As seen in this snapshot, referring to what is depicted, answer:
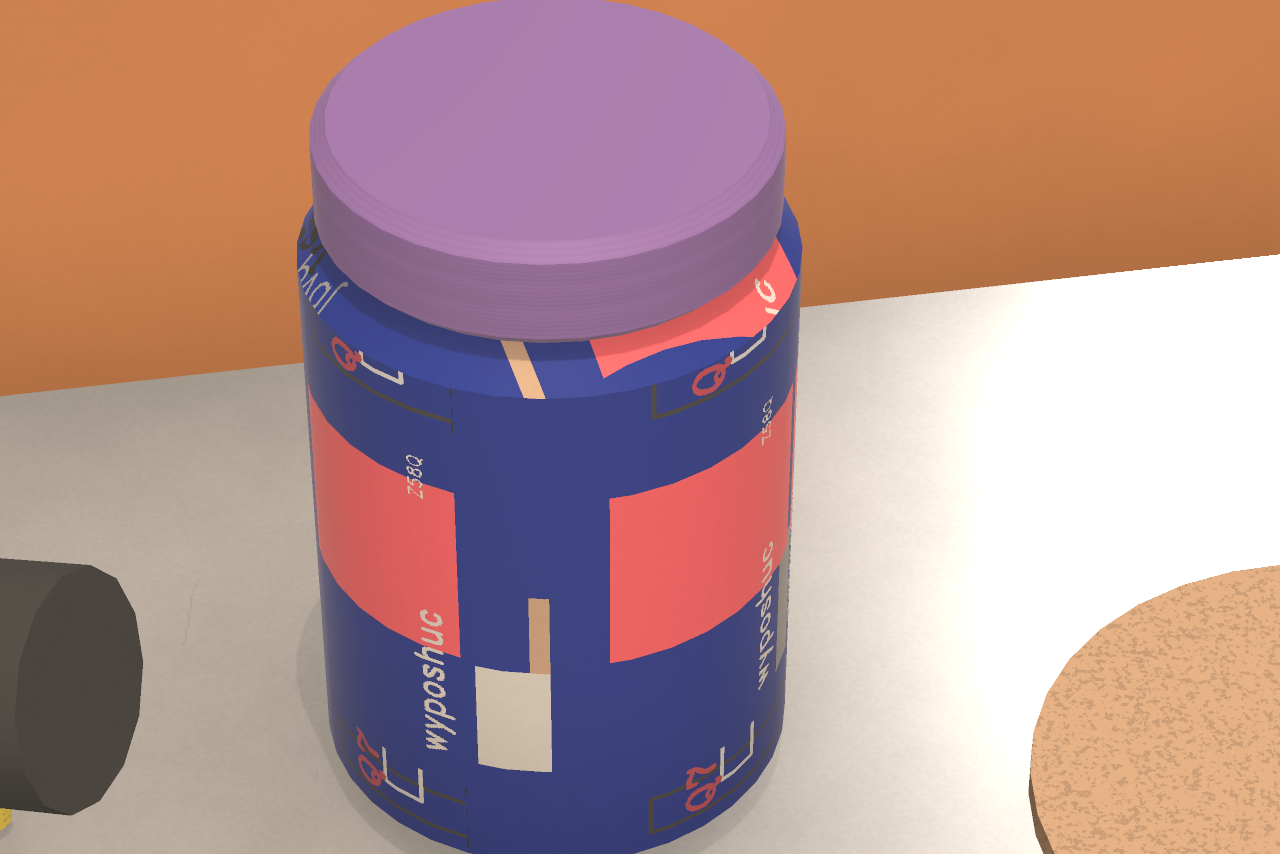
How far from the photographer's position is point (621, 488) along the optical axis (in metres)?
0.432

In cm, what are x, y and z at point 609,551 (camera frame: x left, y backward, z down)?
(0.4, -43.8, 1.6)

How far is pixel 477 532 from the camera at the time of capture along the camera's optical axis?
43.6cm

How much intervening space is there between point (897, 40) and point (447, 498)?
0.151 metres

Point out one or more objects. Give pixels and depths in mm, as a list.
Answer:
- jar (551, 423): 424 mm

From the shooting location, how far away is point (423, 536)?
44.0 cm

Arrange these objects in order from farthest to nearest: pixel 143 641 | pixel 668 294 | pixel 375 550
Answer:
pixel 143 641
pixel 375 550
pixel 668 294

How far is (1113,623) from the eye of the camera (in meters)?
0.512

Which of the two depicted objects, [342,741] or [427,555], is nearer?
[427,555]

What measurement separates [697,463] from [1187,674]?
0.104 metres

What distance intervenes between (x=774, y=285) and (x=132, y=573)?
0.135 metres

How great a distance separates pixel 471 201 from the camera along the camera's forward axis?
419 millimetres

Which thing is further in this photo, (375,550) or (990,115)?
(990,115)

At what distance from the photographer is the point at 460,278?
0.416m

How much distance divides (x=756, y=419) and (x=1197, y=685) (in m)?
0.097

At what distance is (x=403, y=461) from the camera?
43.4cm

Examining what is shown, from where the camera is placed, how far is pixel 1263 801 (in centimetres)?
48.3

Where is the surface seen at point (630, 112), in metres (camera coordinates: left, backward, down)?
(0.001, -0.435, -0.039)
